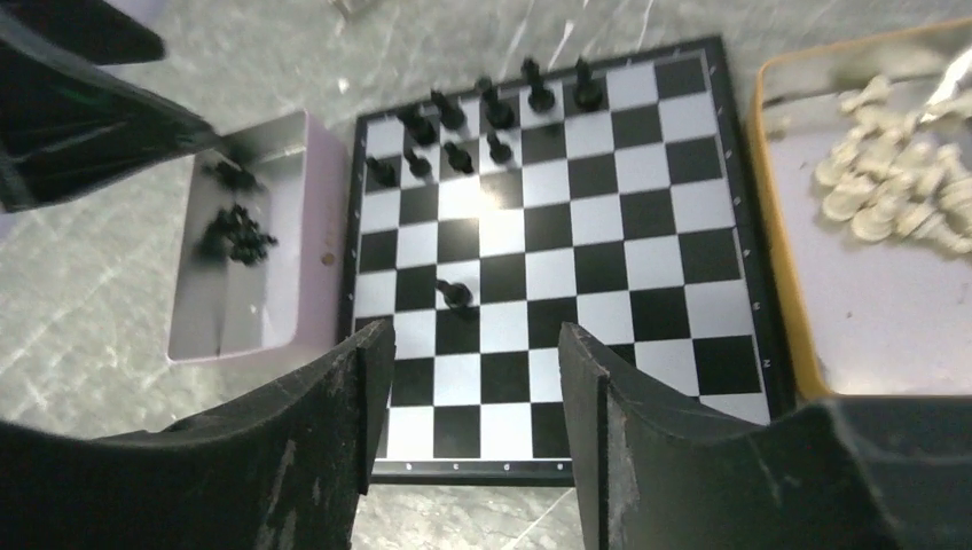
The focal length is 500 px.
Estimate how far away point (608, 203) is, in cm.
32.0
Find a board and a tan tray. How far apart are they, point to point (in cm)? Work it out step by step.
Board: pixel (596, 264), depth ≈ 31.0 cm
Tan tray: pixel (802, 344), depth ≈ 24.4 cm
Offset in the image plane ≈ 9.8 cm
Depth offset = 31.0 - 24.4 = 6.6 cm
Distance = √(offset in the image plane² + depth offset²) = √(9.8² + 6.6²) = 11.8 cm
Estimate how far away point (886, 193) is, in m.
0.272
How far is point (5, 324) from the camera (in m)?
0.501
